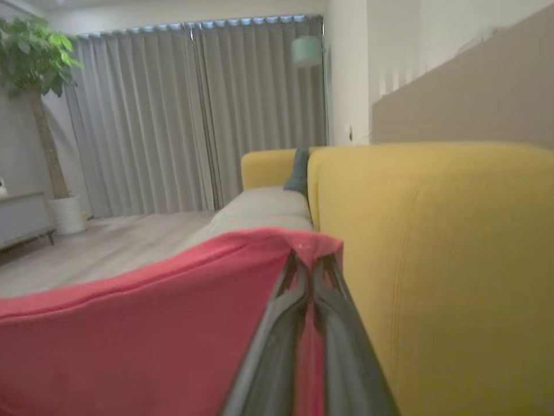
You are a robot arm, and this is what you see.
Quick one: point (276, 157) nearer the lens than point (315, 15)? Yes
What's the z-distance of point (539, 327) from the camera? No need to be exact. Tell me briefly. Roughly 0.3 m from the viewpoint.
Point (98, 55) nearer to the lens than point (33, 92)? No
Estimate the extra distance from the camera to point (125, 63) compared with point (343, 21). No need to be exact. Tell me briefly. That's about 1.4 m.
